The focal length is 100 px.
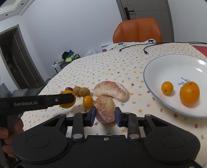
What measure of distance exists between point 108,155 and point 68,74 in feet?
1.348

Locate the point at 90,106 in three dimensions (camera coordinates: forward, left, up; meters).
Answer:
(0.199, 0.033, -0.043)

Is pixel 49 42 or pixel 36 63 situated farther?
pixel 36 63

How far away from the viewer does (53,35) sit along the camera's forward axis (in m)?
1.660

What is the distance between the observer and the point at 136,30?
29.70 inches

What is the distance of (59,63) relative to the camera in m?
1.818

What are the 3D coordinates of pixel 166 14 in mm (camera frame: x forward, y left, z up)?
(1027, -987, 1158)

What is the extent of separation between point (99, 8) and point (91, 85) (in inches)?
63.29

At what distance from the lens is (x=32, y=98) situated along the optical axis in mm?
89

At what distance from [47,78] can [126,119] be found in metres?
2.936

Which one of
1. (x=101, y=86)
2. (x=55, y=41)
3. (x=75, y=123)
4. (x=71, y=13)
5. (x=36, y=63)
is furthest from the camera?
(x=36, y=63)

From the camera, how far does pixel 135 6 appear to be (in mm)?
1091

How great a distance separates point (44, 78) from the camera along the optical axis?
2373 millimetres

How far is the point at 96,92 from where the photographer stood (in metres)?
0.223

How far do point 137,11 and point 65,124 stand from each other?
1.698 metres

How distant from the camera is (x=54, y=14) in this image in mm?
1353
